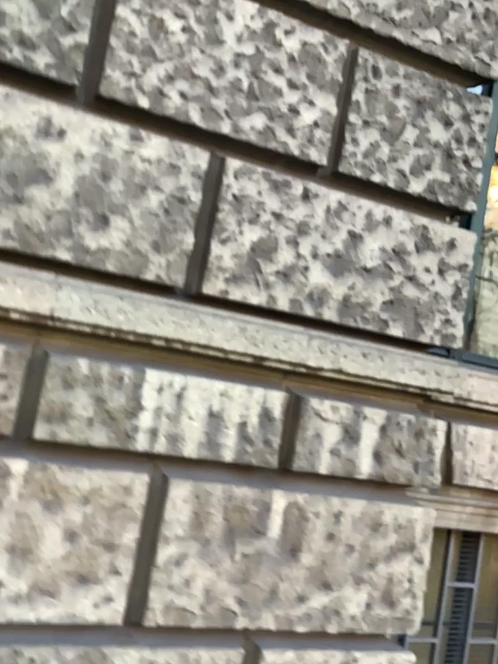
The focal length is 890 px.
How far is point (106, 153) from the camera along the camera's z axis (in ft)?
8.48

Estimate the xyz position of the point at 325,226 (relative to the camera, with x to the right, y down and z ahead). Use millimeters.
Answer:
(258, -354, 2982)

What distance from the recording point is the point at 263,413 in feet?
9.54

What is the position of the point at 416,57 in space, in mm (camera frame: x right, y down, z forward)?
(605, -990, 3154)

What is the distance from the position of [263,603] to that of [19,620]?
2.62ft

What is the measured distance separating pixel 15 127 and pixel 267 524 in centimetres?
148

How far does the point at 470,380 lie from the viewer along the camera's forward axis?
3467 mm

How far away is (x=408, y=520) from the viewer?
3241mm

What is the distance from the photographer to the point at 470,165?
129 inches

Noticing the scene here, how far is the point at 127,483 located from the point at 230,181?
0.99 metres

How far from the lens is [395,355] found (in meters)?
3.18

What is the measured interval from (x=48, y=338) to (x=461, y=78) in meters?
1.82

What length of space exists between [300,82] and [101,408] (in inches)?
49.5

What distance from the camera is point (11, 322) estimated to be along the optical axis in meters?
2.49

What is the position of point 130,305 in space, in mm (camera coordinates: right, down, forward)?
(-355, -79, 2655)

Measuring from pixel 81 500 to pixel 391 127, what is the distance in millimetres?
1641

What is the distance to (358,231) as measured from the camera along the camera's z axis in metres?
3.05

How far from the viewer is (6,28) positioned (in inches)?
95.6
